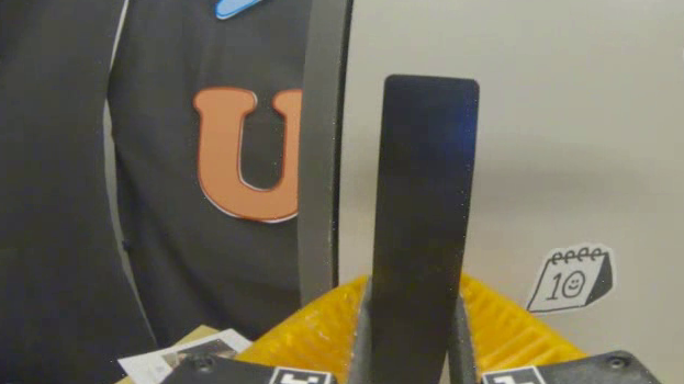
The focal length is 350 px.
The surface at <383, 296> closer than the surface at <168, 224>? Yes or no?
Yes.
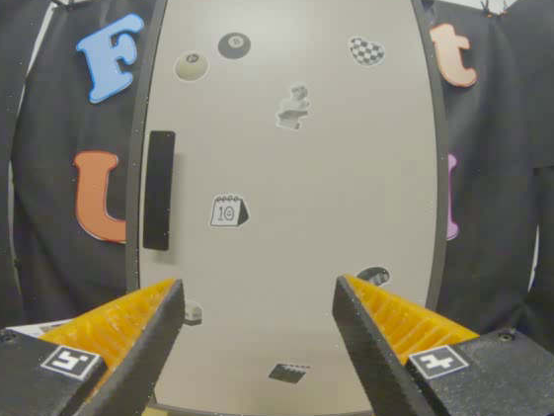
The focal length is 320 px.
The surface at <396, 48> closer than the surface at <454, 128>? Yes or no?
Yes.
